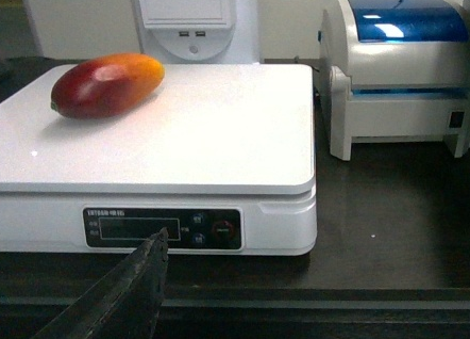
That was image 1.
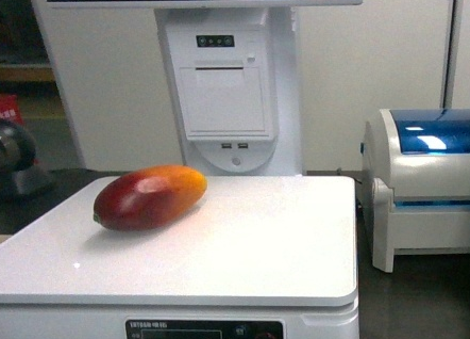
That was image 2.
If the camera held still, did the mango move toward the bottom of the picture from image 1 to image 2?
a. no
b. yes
b

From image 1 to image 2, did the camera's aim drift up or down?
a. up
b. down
a

